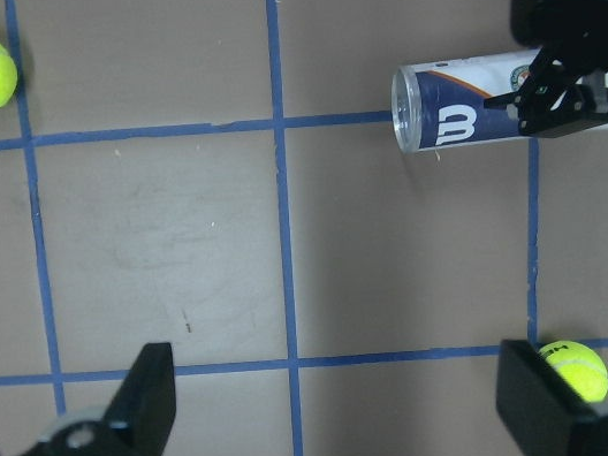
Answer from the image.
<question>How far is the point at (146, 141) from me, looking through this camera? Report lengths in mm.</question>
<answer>about 511 mm</answer>
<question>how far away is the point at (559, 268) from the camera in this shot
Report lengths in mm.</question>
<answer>about 535 mm</answer>
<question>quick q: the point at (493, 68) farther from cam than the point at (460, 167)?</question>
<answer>no</answer>
